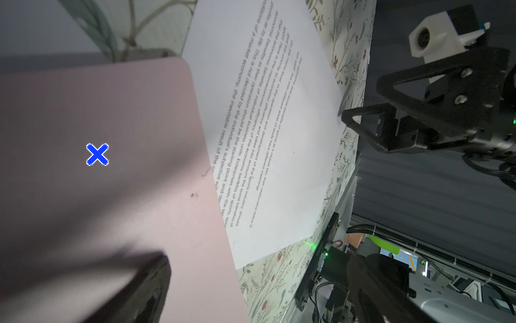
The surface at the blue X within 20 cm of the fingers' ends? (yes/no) Yes.
